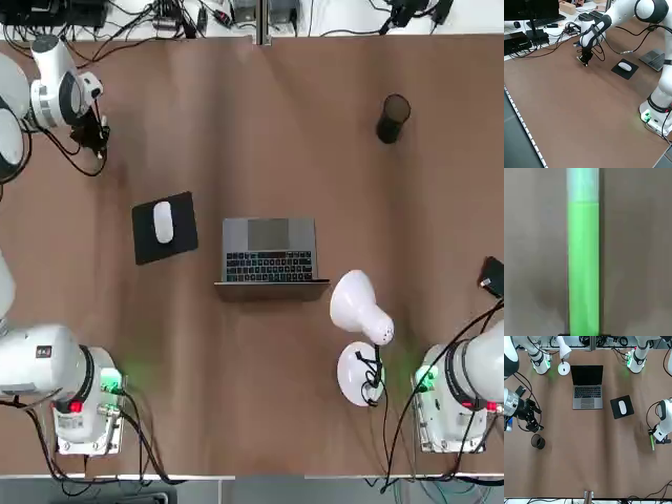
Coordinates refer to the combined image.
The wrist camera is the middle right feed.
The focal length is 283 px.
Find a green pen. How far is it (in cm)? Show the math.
Location: (584, 269)
Endpoints: (567, 252), (599, 252)
Size in the image = 599 - 567 = 32 px
Physical size ~ 1.5 cm
Distance from the camera = focal length * physical size / size in the image = 283 * 1.5 / 32 = 13.3 cm
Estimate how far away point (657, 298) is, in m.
0.157
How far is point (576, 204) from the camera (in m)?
0.126
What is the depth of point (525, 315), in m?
0.163
